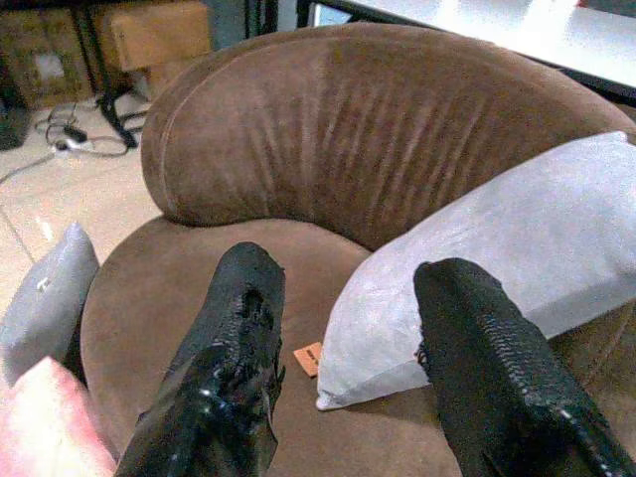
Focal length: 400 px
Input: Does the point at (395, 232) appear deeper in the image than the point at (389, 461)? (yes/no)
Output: Yes.
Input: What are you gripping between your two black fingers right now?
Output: Nothing
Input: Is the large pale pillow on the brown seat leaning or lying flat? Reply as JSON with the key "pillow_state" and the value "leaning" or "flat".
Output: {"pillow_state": "leaning"}
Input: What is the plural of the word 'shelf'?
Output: The plural of 'shelf' is 'shelves'.
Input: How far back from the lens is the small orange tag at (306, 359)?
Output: 56.0 cm.
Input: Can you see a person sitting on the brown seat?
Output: No, nobody is sitting on the brown seat.
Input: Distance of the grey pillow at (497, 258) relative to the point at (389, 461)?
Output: 28.3 cm.
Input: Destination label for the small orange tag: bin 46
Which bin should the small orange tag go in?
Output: Bin 46
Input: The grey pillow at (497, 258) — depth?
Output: 37.6 cm.
